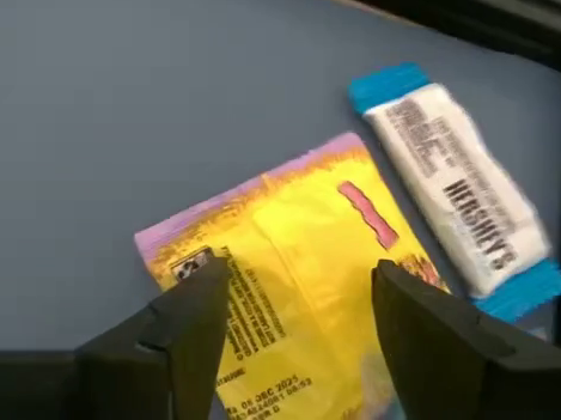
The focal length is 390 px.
For someone standing across from the camera and looking straight back at it, is the blue-and-white bar to the left or right of the yellow packet at (300, 239)?
a) right
b) left
b

Suppose a fan blew on the blue-and-white bar from the side that faces the centre of the picture. Which way would it get pushed, right or left?
a) left
b) right
b

